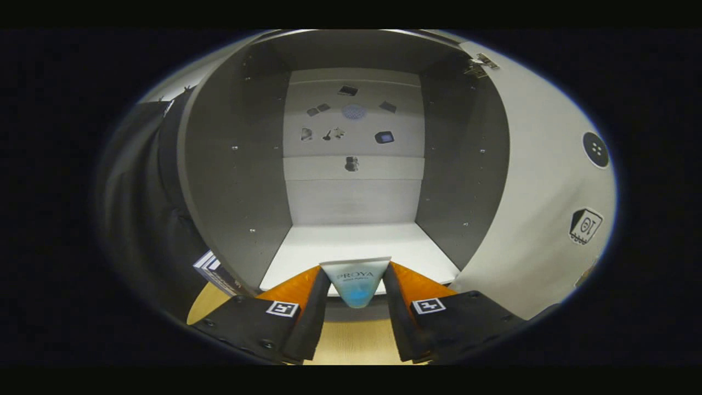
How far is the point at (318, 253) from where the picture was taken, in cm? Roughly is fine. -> 43
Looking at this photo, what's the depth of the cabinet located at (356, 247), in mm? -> 460
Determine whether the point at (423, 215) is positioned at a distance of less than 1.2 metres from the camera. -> yes
